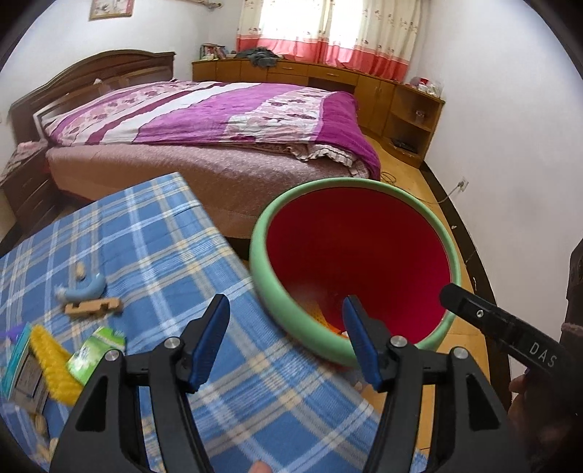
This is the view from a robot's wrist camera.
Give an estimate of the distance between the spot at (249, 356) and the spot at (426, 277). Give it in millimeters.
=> 250mm.
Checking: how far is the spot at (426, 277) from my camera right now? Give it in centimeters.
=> 26.7cm.
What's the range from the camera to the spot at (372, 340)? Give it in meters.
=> 0.078m.
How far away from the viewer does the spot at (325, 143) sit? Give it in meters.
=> 0.576m.
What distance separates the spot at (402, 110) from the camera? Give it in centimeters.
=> 192.8cm.
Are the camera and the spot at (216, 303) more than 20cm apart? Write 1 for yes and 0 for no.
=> 0
